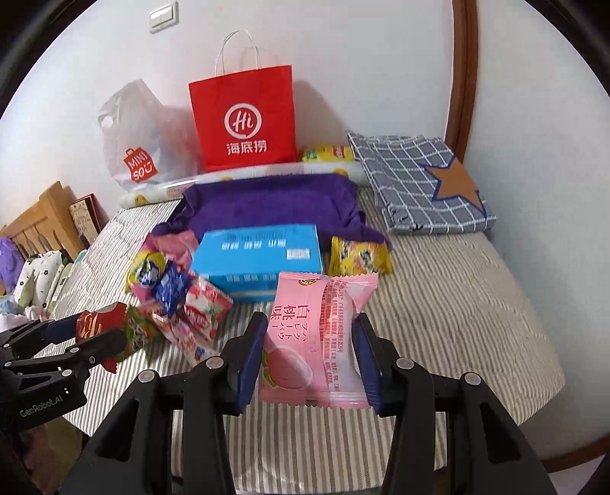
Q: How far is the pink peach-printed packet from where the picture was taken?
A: 93 mm.
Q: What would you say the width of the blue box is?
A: 93 mm.
